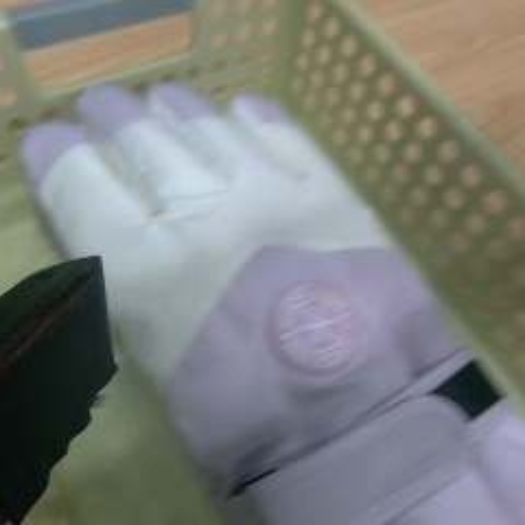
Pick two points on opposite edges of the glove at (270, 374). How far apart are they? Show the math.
Real size: about 10.3 cm
Endpoints: (184, 447), (407, 261)
Size in pixels = sqrt((407 - 184)^2 + (447 - 261)^2) = 290 px
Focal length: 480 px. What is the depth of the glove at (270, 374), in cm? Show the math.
Depth = focal length * real size / size in pixels = 480 * 10.3 / 290 = 17.0 cm
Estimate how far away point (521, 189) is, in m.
0.185
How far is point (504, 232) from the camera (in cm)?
19.9
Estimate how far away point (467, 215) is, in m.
0.212
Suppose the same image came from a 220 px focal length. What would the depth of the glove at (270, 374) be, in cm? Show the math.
Depth = focal length * real size / size in pixels = 220 * 10.3 / 290 = 7.8 cm
